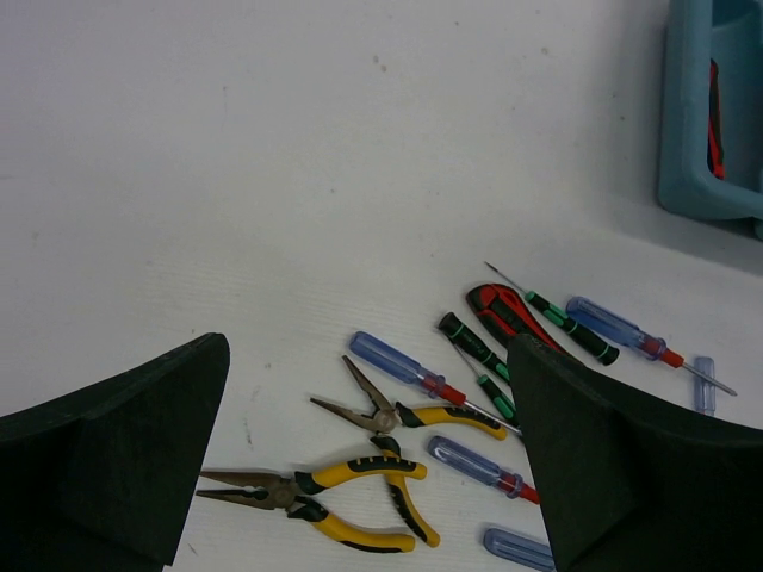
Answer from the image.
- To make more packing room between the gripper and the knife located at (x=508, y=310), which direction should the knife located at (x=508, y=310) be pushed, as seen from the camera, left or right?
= right
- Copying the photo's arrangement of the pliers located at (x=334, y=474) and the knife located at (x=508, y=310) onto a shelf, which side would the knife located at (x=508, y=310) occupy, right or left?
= right
